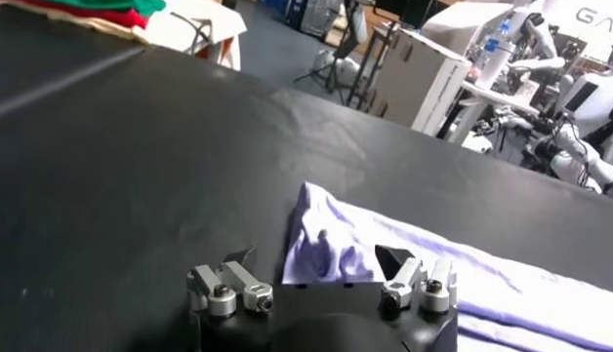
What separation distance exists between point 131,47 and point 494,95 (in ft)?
4.425

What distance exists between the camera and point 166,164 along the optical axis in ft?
0.945

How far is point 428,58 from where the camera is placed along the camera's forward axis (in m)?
1.314

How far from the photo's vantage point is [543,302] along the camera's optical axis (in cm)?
26.8

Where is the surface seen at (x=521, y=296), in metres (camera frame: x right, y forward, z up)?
(0.180, 0.266, -0.101)

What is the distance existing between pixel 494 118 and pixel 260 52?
8.884 ft

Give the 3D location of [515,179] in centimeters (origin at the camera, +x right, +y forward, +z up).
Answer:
(36.5, 55.6, -0.7)

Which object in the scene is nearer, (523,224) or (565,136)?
(523,224)

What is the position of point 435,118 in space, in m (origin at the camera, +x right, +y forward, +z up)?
(0.525, 1.302, 0.233)

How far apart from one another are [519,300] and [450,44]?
2499 millimetres

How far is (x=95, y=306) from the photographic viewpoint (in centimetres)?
16.9

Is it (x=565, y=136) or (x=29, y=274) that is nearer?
(x=29, y=274)

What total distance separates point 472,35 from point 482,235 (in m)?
2.213

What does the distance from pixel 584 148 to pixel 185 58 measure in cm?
182.0

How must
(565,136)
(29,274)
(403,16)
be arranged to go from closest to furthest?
(29,274) → (565,136) → (403,16)

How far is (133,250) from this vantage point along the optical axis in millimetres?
205

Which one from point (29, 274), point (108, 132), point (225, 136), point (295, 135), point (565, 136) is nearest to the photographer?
point (29, 274)

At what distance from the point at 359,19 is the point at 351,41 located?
22.6 centimetres

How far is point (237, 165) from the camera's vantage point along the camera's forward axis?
1.060ft

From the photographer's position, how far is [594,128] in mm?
1703

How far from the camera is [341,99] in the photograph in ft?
10.862

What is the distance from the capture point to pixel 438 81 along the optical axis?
1225 millimetres

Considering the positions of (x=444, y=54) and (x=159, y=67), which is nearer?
(x=159, y=67)
